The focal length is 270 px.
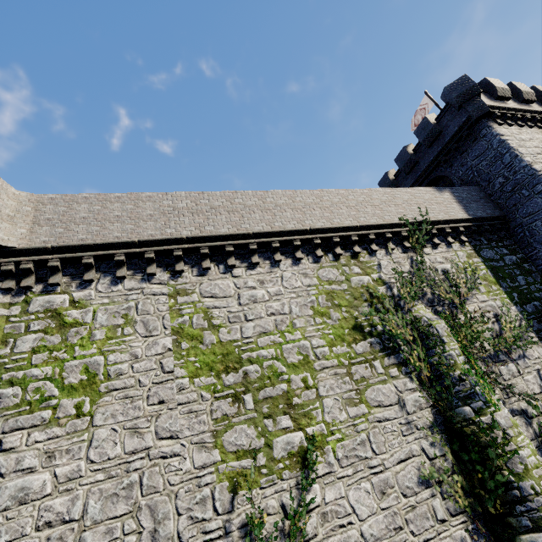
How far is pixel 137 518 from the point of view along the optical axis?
6.72 meters

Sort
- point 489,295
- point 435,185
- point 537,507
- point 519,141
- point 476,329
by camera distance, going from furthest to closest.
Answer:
point 435,185 > point 519,141 > point 489,295 > point 476,329 > point 537,507

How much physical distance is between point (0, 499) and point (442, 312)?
15.2 m

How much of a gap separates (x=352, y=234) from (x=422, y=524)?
10.4 meters

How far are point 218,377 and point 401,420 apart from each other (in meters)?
6.45

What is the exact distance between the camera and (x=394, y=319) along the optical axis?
10.9 meters

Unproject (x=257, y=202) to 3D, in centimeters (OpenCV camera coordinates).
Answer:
(-64, -314, 1249)

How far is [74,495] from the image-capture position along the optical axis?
21.9 feet

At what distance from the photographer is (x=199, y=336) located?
9.32m

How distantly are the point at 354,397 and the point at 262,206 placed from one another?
8.63 metres

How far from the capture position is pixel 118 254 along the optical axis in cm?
981

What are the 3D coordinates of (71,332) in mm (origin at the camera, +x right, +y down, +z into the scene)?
(-6284, 1935, 8539)

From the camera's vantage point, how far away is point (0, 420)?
23.3ft

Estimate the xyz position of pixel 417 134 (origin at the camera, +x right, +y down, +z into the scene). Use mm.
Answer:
(11076, -10370, 20547)

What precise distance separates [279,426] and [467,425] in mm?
6467

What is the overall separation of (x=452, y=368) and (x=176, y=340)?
1002 centimetres

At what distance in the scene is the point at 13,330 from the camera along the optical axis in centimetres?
822

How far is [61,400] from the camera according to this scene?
24.9ft

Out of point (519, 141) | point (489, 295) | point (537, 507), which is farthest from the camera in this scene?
point (519, 141)

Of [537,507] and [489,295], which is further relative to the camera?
[489,295]

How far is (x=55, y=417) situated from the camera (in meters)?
7.39

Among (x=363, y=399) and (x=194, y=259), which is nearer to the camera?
(x=363, y=399)

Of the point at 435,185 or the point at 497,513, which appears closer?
the point at 497,513
